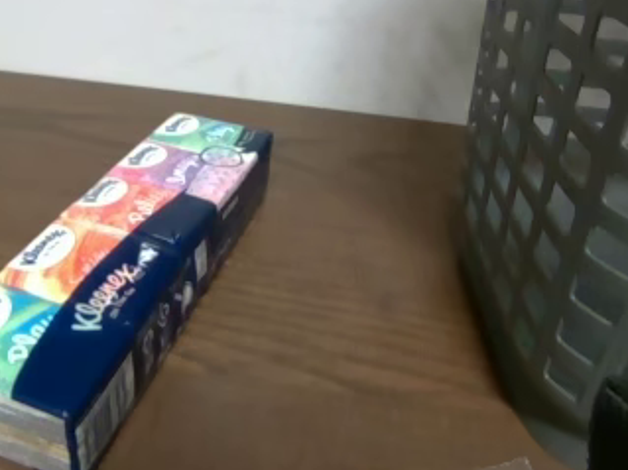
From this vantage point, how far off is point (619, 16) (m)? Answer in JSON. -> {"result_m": 0.219}
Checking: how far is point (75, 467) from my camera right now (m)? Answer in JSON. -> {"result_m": 0.248}
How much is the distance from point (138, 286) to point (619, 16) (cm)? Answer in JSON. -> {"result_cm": 21.5}
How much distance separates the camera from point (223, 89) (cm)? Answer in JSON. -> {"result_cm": 61.0}
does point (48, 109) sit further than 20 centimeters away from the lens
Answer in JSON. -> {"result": true}
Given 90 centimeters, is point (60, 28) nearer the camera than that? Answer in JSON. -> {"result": true}
